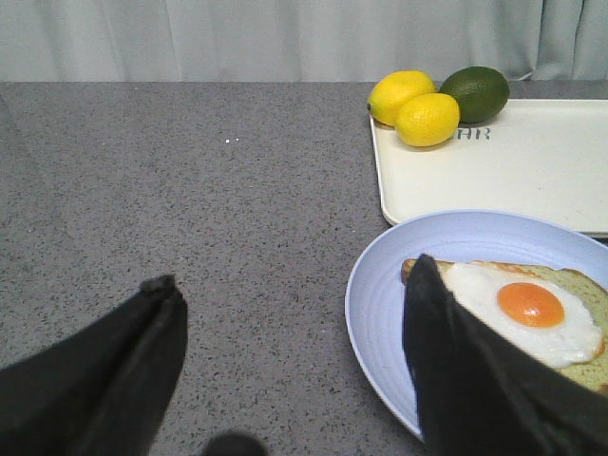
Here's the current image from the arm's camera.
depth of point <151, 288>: 95 mm
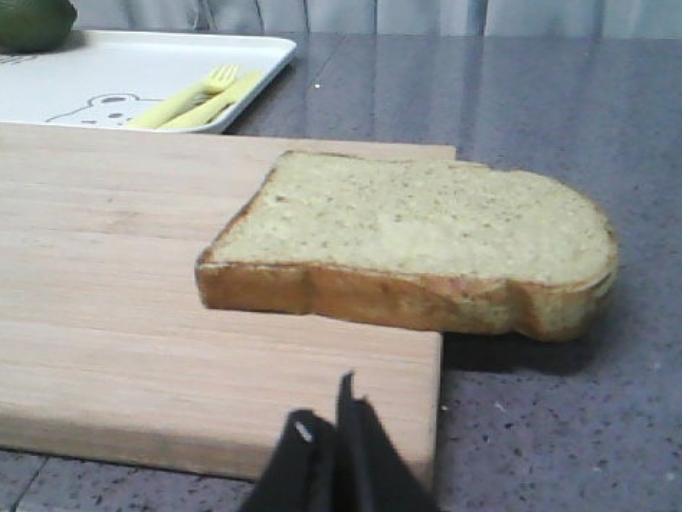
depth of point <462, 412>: 227 mm
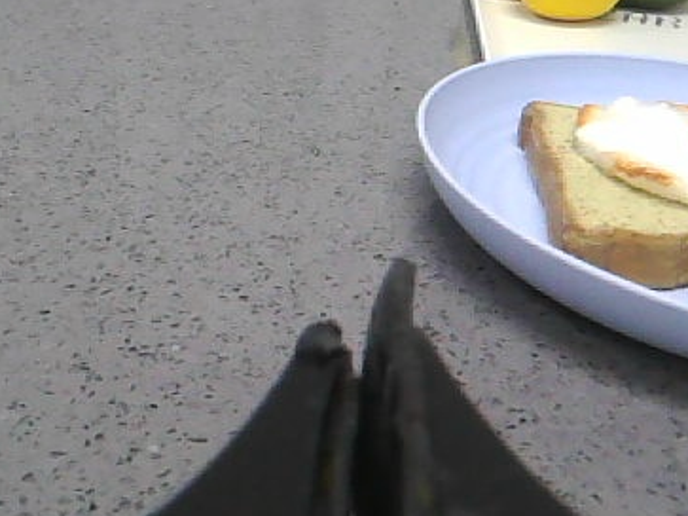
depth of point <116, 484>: 210 mm
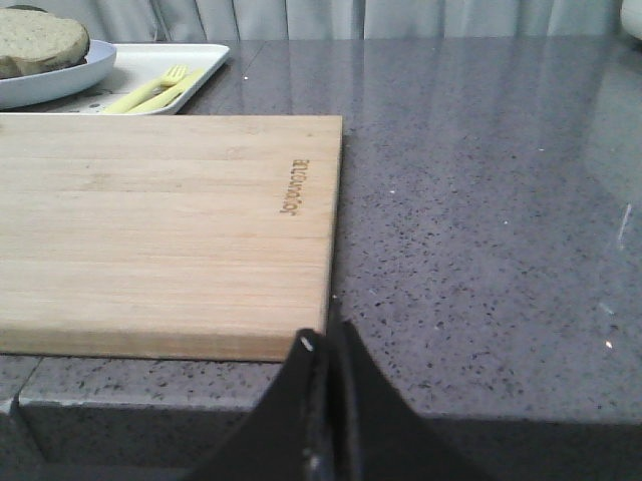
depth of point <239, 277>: 214 mm
